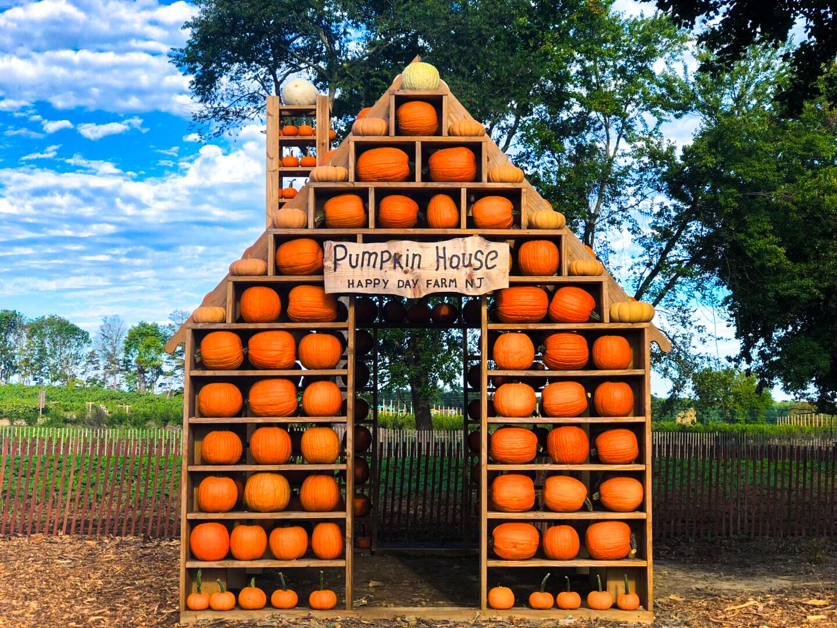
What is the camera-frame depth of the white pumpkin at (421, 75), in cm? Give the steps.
Edges: (401, 75), (440, 75)
Actual size parallel to the image plane: about 38.7 cm
Size in pixels = 440 - 401 = 39 px
Focal length: about 790 px
Distance = focal length * actual size / size in pixels = 790 * 38.7 / 39 = 783.9 cm
